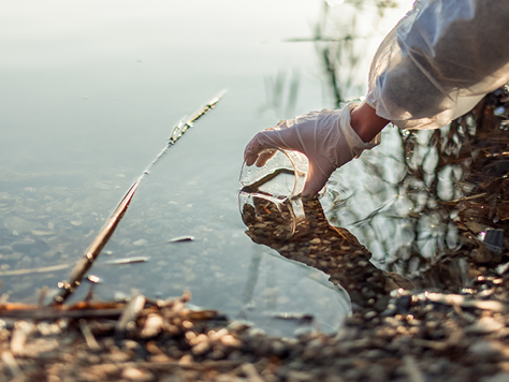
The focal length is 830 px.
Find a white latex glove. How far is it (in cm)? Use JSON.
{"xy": [313, 143], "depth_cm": 116.2}
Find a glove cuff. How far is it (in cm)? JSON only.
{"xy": [353, 134], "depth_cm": 112.9}
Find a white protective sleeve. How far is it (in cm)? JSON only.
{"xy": [465, 32], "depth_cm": 100.3}
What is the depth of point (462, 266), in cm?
99.7
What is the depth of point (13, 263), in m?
1.00
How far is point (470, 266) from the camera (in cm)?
99.5
